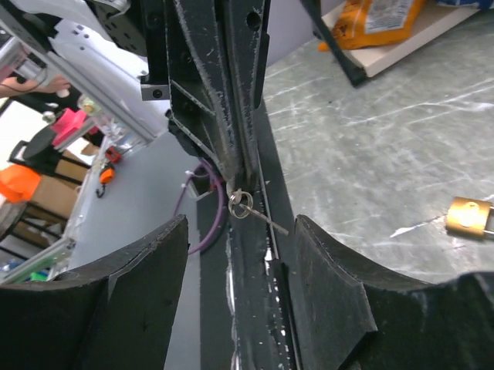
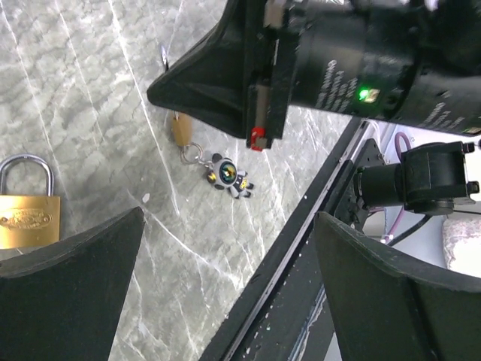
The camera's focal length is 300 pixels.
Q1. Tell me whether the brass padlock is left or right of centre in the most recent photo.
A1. left

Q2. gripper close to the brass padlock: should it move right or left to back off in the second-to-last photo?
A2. left

